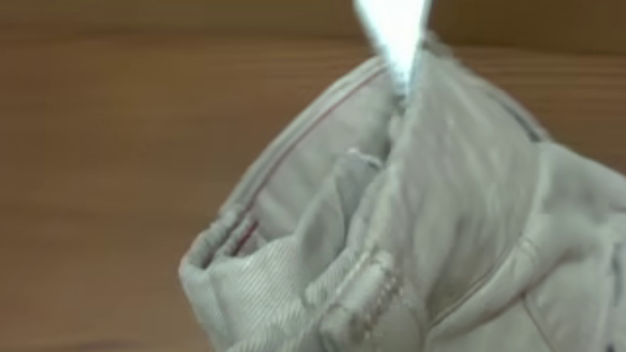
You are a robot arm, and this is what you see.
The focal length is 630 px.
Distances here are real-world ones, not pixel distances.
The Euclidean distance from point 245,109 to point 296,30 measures 2.9 inches.
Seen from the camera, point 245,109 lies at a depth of 19.4 inches.
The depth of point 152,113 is 19.8 inches.
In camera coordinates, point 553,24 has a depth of 17.8 inches.
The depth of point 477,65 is 19.2 inches.
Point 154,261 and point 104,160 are 3.8 inches apart.
